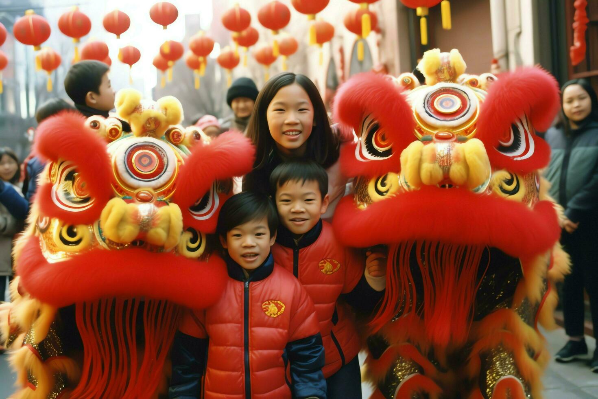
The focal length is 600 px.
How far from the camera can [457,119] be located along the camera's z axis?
203 cm

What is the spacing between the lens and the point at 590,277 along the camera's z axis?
353cm

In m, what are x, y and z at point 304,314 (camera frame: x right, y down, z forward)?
(0.02, 0.37, 1.95)

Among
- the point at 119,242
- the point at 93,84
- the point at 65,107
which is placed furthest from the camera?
the point at 65,107

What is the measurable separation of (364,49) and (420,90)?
692 cm

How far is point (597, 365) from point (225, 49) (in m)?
6.11

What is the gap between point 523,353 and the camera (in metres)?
2.06

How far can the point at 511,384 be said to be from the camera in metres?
2.01

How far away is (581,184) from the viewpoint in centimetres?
348

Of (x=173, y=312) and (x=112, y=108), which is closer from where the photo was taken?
(x=173, y=312)

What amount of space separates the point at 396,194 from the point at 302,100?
51 cm

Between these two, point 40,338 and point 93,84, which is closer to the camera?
point 40,338

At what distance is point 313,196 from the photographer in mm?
2049

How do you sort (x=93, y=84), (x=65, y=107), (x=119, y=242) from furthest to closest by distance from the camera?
(x=65, y=107) > (x=93, y=84) > (x=119, y=242)

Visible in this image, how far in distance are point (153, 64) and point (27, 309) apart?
6.46 m

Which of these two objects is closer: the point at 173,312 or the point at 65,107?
the point at 173,312

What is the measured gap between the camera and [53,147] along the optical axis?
5.99ft

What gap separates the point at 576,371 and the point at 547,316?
157cm

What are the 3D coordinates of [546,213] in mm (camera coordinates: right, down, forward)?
(849, 47, 2055)

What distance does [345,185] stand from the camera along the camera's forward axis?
7.68ft

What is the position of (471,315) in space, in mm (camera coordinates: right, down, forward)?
(602, 405, 2094)

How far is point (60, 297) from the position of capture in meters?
1.75

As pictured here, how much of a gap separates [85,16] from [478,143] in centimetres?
509
